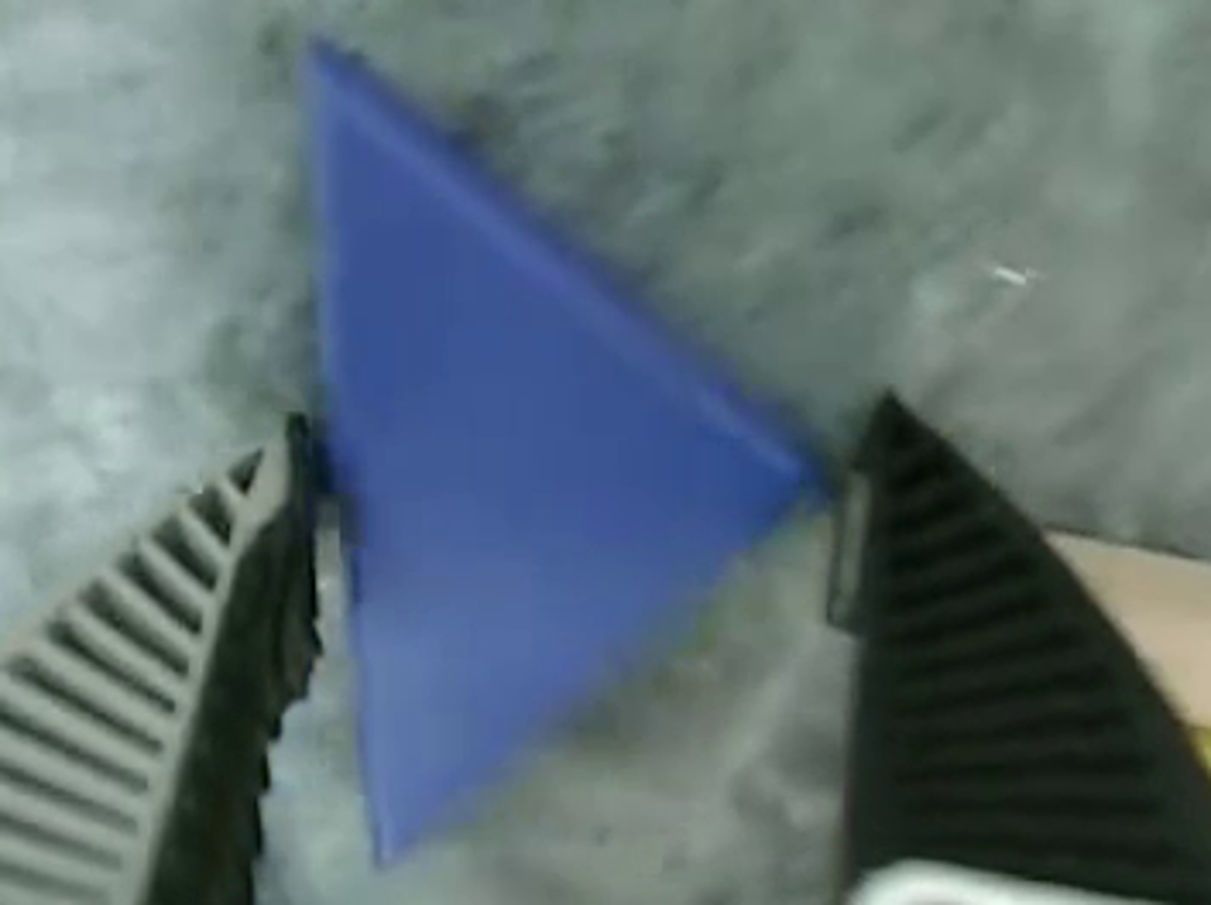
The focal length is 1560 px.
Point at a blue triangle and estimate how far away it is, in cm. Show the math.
Pixel: (550, 478)
Edge pixels: (330, 454), (760, 409)
Size in pixels = √((760 − 330)² + (454 − 409)²) = 432 px
Real size ≈ 3.2 cm
Distance = focal length × real size ÷ size in pixels = 1560 × 3.2 ÷ 432 = 11.6 cm
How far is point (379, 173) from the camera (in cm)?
10.6
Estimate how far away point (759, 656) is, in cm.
12.7
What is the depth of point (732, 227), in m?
0.113
